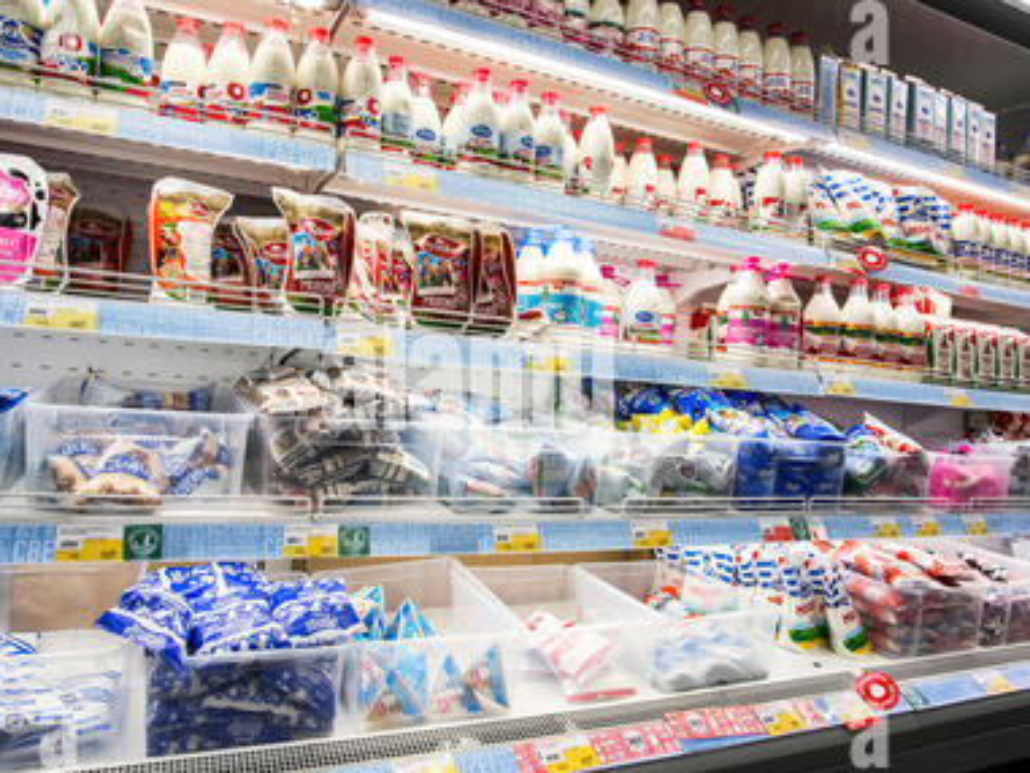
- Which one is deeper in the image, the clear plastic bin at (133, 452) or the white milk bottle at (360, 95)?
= white milk bottle
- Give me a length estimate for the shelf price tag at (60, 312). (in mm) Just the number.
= 121
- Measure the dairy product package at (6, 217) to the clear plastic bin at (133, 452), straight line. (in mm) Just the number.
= 466
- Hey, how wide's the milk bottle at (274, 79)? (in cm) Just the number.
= 9.1
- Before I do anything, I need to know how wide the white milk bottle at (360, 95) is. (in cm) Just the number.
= 8.1
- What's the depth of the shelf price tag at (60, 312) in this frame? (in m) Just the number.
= 1.375
